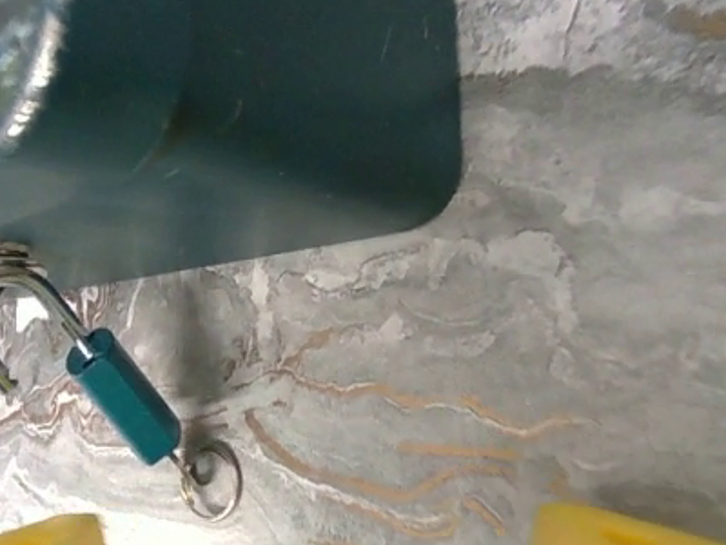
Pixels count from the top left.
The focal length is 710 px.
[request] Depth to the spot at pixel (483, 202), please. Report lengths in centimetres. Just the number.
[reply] 11.8
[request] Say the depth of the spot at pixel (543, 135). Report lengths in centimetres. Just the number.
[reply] 11.2
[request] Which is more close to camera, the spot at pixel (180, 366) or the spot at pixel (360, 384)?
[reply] spot at pixel (360, 384)
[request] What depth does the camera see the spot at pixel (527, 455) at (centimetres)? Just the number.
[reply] 10.9
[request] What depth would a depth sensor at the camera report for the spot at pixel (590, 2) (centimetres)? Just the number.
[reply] 10.9
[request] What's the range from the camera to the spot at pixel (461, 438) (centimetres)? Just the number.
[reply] 11.7
